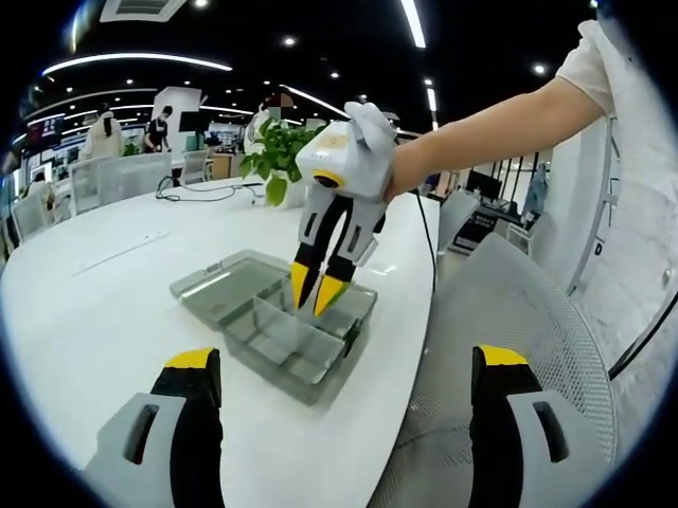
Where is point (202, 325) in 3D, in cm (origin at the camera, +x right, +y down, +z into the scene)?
(-17.3, 8.9, 22.4)

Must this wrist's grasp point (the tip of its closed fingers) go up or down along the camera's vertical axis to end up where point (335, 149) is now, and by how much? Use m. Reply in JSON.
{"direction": "up", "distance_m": 0.136}

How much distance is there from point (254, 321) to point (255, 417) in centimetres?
11.4

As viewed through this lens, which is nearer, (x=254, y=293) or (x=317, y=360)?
(x=317, y=360)

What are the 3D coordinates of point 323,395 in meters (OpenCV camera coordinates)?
(-0.020, 0.137, 0.183)

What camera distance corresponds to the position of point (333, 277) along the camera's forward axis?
0.21 metres

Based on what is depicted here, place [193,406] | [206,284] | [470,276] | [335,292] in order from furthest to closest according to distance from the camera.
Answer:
[470,276], [206,284], [335,292], [193,406]

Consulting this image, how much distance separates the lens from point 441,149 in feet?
0.73

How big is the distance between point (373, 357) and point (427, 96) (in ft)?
16.92

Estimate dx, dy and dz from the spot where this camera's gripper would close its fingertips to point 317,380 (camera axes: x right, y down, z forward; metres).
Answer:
(-0.024, 0.040, 0.037)

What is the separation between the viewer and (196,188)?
0.85 metres

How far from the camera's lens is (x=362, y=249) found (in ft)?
0.68

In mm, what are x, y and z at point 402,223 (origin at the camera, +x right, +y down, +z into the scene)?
(211, -107, 792)

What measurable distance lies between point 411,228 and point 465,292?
1.643 feet

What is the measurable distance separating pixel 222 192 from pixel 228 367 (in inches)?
33.11

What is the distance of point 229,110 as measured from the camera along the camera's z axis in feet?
13.62

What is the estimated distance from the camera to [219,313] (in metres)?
0.21

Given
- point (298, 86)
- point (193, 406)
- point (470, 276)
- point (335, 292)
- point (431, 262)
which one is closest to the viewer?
point (193, 406)

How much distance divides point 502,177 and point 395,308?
560.8 centimetres

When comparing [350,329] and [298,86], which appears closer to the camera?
[350,329]

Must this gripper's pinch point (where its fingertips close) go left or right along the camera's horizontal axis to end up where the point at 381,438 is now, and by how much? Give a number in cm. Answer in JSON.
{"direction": "right", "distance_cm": 3.0}

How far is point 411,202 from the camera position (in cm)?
129.6

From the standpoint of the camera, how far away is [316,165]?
0.529 feet

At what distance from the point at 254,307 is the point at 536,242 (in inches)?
106.01

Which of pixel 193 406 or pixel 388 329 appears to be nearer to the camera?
pixel 193 406

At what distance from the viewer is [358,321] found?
0.743ft

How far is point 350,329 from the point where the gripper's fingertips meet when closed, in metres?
0.10
